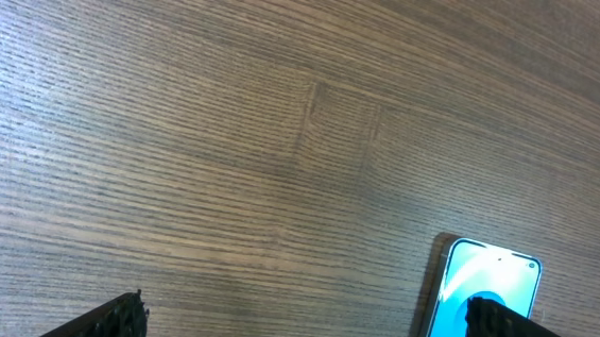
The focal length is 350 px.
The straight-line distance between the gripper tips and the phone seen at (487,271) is 147 millimeters.
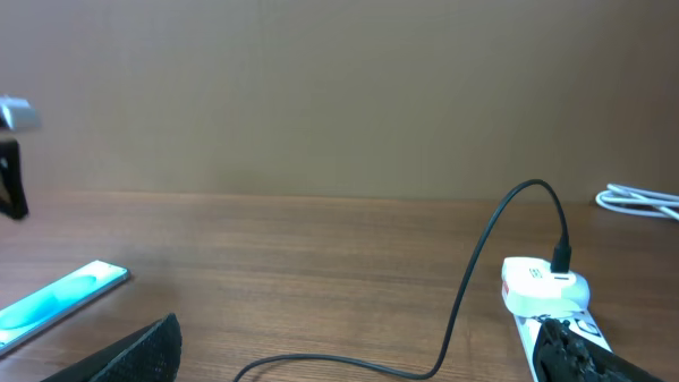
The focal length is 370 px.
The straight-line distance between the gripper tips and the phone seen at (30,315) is 446 millimeters.
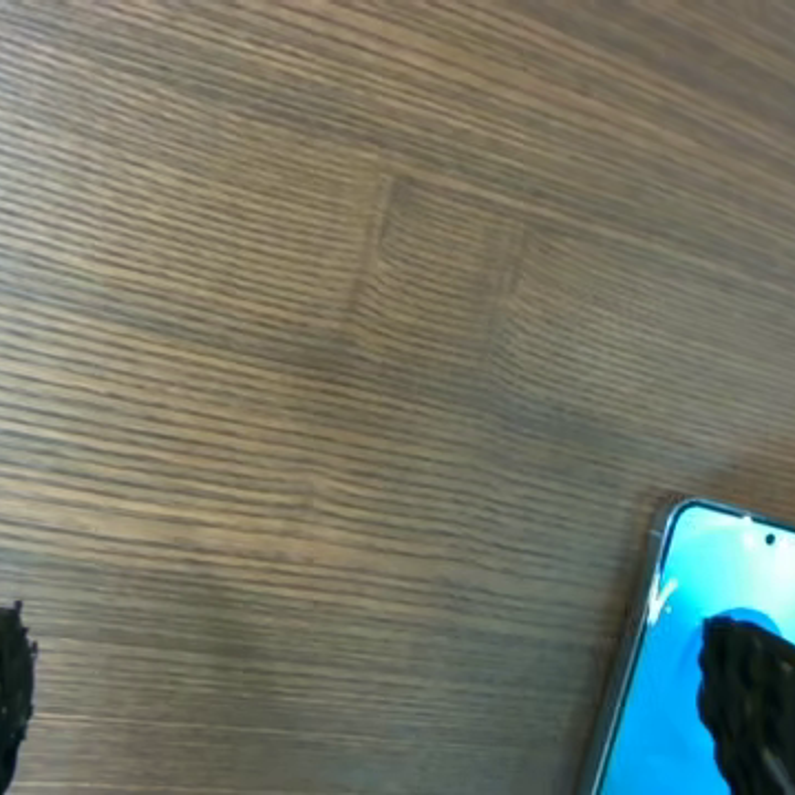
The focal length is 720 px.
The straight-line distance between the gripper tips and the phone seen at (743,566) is 147 millimeters.
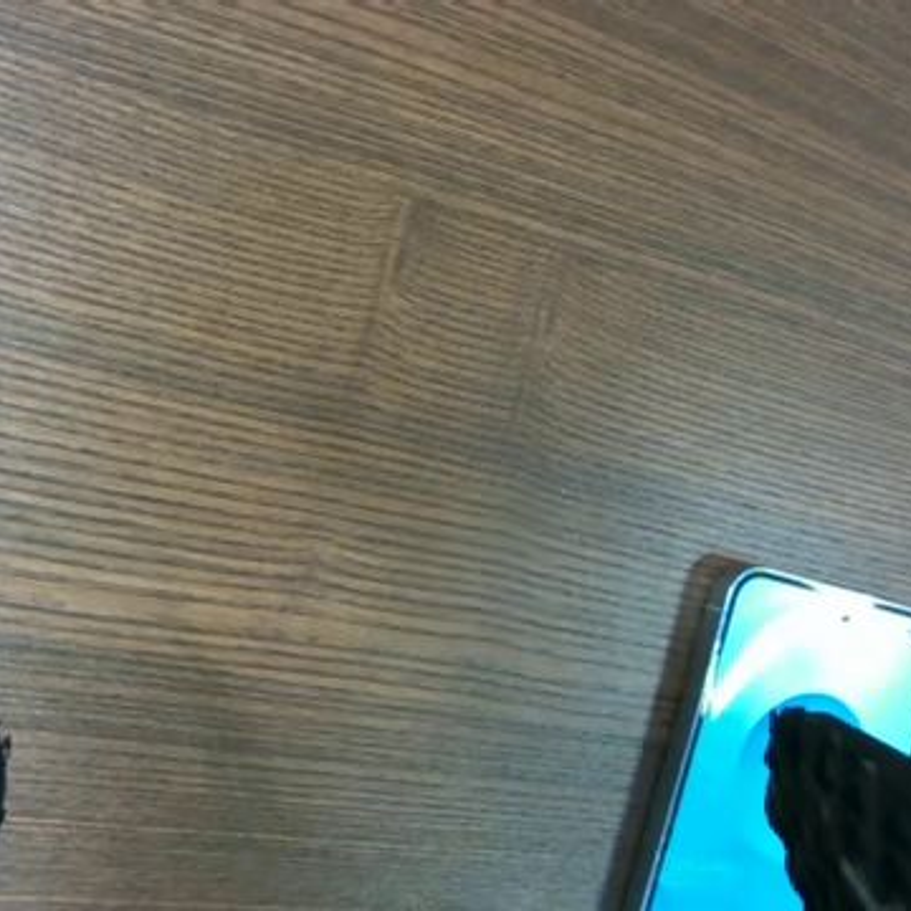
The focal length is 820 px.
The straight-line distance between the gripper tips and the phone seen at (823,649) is 149 millimeters.
